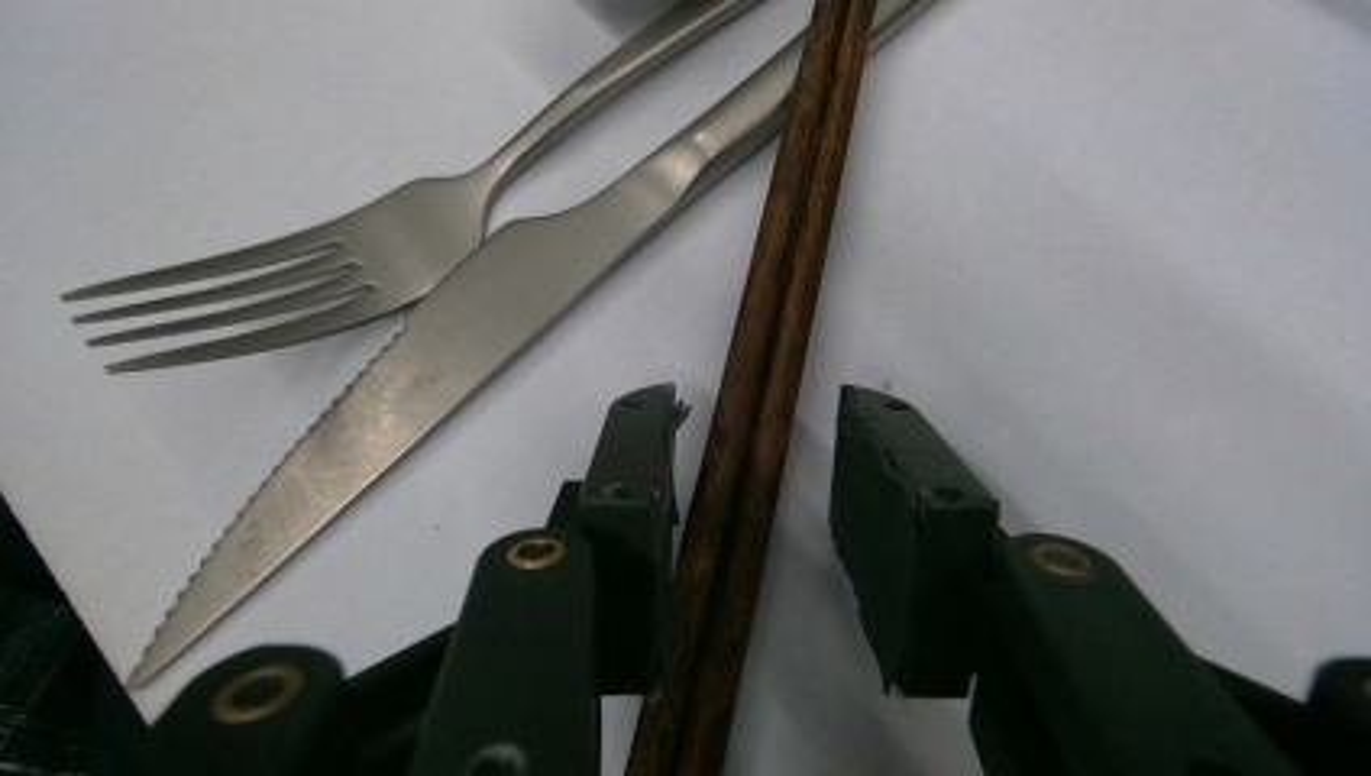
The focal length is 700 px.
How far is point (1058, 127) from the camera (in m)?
0.127
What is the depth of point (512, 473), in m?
0.116
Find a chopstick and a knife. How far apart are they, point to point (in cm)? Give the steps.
Chopstick: at (687, 712), depth ≈ 8.8 cm
Knife: at (535, 266), depth ≈ 12.4 cm
Difference across the image ≈ 6.8 cm
Depth difference = 12.4 - 8.8 = 3.6 cm
Distance = sqrt(difference across the image^2 + depth difference^2) = sqrt(6.8^2 + 3.6^2) = 7.7 cm
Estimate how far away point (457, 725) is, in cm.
4.8
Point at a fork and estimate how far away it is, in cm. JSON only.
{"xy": [354, 266], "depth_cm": 12.8}
